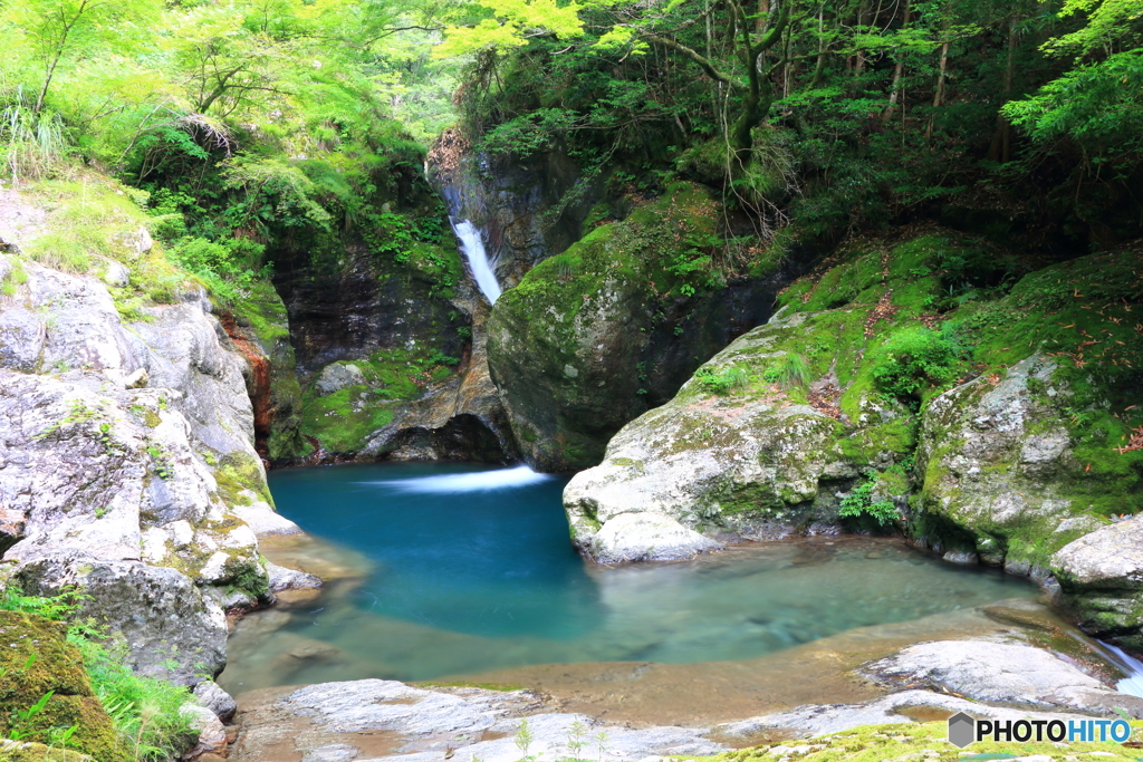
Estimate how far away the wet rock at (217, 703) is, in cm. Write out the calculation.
Edge pixels: (196, 684), (233, 715)
True size ≈ 32.0 cm
Apparent size = √((233 - 196)² + (715 - 684)²) = 48 px
Focal length ≈ 670 px
Depth = focal length · true size / apparent size = 670 · 32.0 / 48 = 446.7 cm
